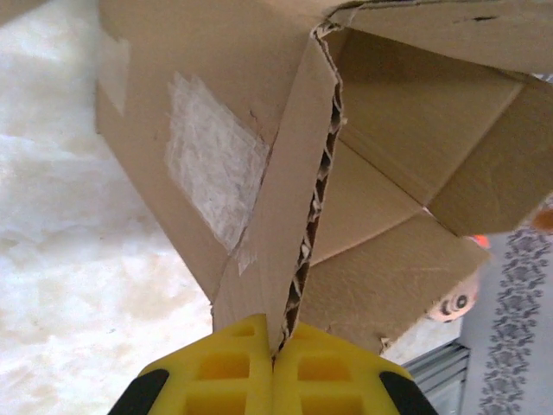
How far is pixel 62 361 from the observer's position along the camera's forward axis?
278 mm

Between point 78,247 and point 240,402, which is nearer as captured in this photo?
point 240,402

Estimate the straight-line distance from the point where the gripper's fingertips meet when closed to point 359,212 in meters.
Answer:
0.187

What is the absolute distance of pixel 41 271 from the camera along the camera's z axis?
26.0 cm

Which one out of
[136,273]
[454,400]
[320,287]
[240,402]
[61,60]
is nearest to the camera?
[240,402]

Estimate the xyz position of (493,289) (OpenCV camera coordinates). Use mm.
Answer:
(462, 163, 696)

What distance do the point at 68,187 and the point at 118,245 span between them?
62 millimetres

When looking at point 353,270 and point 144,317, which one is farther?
point 144,317

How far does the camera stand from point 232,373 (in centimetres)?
7.3

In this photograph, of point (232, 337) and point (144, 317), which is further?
point (144, 317)

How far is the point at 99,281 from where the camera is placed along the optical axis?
0.285 m

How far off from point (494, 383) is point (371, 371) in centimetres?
84.5

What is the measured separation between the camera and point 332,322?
188mm

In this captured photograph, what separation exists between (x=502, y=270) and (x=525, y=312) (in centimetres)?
8.6

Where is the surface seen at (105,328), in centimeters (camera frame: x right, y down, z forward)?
(-14.4, 10.3, 29.4)

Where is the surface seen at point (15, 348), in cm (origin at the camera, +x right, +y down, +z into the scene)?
(-19.6, 10.6, 25.8)

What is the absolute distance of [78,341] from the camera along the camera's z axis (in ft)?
0.927

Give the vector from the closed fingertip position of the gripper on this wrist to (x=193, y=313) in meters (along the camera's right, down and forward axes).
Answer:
(-0.079, 0.069, 0.247)

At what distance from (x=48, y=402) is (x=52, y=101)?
0.791 ft

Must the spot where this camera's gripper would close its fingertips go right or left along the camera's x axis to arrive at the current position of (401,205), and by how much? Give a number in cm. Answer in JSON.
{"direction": "right", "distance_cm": 11.1}

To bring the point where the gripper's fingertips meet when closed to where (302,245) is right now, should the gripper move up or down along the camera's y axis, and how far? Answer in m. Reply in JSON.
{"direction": "up", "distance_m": 0.027}

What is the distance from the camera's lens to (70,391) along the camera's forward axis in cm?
28.5

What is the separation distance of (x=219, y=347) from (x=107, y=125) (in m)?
0.226

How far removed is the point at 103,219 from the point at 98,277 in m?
0.050

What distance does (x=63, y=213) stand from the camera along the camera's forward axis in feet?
0.861

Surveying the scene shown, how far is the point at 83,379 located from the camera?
0.290 metres

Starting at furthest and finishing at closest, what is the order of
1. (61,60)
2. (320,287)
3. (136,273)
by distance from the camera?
(136,273)
(61,60)
(320,287)
